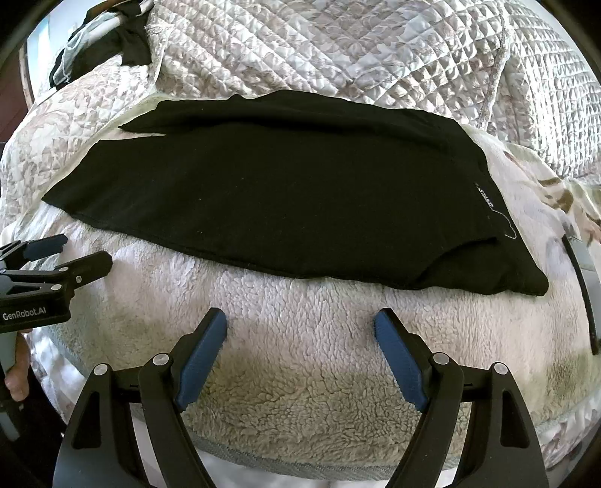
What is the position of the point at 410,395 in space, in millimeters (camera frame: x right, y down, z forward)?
(39, 50, 62)

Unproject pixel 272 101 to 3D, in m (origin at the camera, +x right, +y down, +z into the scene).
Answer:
(-0.039, -0.221, 0.286)

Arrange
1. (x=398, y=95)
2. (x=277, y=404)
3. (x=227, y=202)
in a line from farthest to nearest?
(x=398, y=95) > (x=227, y=202) > (x=277, y=404)

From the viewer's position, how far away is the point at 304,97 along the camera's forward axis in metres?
0.306

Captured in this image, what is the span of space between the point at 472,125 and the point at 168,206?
56.8 centimetres

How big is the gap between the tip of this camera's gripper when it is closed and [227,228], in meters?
0.070

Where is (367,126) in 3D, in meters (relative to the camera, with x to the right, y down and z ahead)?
(0.080, -0.146, 0.233)

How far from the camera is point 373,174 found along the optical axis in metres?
0.174

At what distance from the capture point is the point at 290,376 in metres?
0.096

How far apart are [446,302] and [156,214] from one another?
20.9 centimetres

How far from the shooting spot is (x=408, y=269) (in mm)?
109

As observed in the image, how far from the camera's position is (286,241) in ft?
0.430

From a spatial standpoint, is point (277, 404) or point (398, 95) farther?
point (398, 95)

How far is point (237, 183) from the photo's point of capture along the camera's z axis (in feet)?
0.555

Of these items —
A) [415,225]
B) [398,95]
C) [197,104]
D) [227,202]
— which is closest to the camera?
[415,225]

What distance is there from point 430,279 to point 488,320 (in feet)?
0.185

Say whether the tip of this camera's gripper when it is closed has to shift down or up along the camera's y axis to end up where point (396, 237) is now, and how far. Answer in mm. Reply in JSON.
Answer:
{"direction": "up", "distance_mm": 45}

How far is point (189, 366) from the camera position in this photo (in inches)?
2.61

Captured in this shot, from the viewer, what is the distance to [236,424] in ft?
0.265

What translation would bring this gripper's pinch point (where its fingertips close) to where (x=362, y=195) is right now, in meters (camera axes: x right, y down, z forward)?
(0.043, -0.076, 0.026)

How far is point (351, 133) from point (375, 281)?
0.192 m

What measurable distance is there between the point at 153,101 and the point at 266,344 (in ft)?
1.873

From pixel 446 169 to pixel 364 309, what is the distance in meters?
0.185

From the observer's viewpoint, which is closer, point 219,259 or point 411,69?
point 219,259

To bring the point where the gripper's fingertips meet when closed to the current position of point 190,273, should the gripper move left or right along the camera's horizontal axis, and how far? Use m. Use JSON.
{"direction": "left", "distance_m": 0.067}

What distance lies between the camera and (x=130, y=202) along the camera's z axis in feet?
0.546
